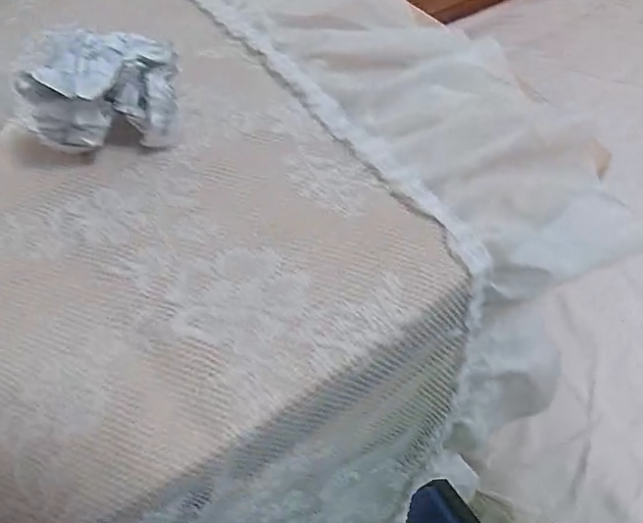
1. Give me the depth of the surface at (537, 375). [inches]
11.8 inches
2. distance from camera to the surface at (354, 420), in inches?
9.4 inches
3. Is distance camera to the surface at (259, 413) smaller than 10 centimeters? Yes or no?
no
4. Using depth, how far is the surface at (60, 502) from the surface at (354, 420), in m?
0.119 meters
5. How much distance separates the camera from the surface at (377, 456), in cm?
28.5 centimeters
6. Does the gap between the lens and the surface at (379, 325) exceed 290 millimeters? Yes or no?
no
